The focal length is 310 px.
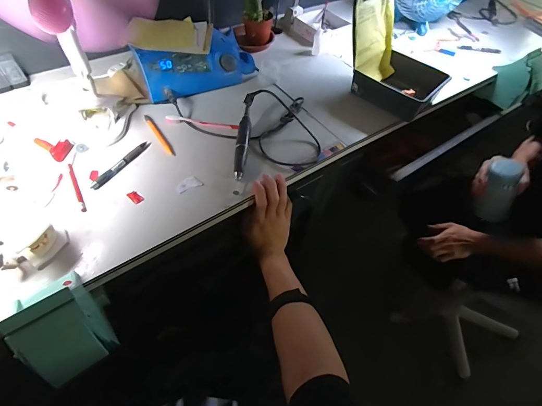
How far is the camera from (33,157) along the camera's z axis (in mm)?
540

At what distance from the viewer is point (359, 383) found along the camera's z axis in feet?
3.78

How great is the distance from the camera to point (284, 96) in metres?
0.68

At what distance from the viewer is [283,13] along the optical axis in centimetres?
89.4

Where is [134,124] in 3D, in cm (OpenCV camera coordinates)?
(-26.7, -15.5, 60.9)

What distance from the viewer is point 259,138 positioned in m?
0.61

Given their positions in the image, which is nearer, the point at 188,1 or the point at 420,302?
the point at 188,1

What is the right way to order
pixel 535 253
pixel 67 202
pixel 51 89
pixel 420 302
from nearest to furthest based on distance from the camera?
pixel 67 202, pixel 51 89, pixel 535 253, pixel 420 302

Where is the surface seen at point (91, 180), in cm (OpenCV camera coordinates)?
(-30.6, -3.8, 53.0)

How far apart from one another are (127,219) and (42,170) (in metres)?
0.18

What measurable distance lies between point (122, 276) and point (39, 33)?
0.51 metres

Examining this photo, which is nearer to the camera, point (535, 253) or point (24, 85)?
point (24, 85)

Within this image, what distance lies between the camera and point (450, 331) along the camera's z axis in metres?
1.15

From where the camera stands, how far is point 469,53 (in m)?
0.87

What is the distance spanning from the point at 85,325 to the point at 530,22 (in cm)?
147.9

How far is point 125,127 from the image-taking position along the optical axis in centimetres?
59.8

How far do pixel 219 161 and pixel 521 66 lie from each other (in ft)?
2.69

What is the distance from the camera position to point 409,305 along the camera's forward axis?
1142mm

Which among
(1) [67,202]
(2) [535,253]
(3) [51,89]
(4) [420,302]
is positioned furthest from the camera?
(4) [420,302]

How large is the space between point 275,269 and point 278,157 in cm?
21.4

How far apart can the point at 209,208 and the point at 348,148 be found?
31.4 cm

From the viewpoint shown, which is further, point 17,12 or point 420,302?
point 420,302

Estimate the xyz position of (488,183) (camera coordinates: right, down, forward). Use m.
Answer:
(0.481, -0.043, 0.687)
